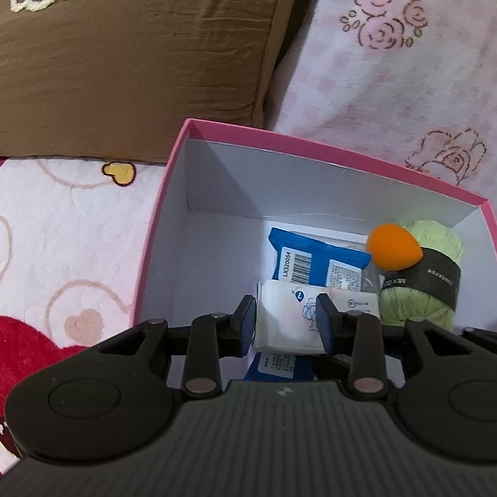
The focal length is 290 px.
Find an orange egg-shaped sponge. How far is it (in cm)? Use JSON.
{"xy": [393, 249], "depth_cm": 21.8}
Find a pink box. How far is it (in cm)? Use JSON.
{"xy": [318, 147], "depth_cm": 19.3}
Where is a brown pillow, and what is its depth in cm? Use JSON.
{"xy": [108, 77], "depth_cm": 17.2}
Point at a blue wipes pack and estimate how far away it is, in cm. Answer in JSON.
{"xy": [318, 260], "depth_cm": 20.4}
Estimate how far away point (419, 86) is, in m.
0.213
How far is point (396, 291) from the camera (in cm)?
22.9
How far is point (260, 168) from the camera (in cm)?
21.0
